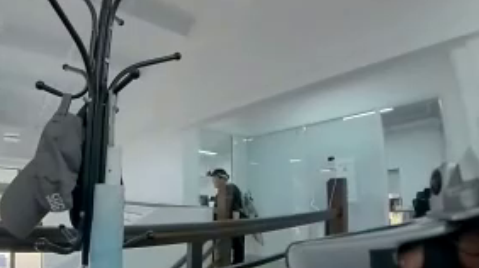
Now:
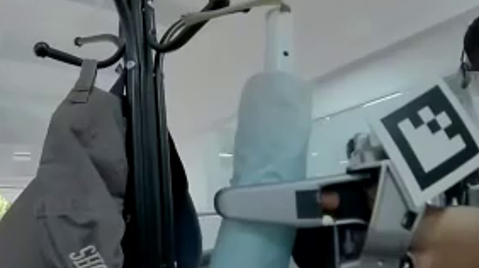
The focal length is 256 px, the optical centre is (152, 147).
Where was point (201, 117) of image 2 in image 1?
[183, 117]
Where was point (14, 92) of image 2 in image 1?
[9, 76]
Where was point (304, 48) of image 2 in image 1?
[286, 59]
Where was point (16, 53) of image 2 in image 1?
[14, 39]
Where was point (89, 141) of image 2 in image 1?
[61, 144]
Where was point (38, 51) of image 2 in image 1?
[38, 87]
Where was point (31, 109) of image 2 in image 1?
[24, 92]
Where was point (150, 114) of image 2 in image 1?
[97, 136]
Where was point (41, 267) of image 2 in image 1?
[33, 199]
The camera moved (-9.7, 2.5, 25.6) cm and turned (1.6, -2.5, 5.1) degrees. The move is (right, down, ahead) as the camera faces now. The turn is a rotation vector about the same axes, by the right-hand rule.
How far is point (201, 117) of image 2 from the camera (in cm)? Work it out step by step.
Match in image 1: (183, 117)
Lens distortion: small
Without the rotation = (183, 117) rotated by (-1.6, 2.5, -5.1) degrees = (192, 121)
Parallax in x = 192 - 201 = -9 px, too small to triangulate
Estimated depth ≈ 375.3 cm
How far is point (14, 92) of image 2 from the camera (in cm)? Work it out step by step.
Match in image 1: (9, 76)
Lens distortion: too large to triangulate
Estimated depth ≈ 492.2 cm
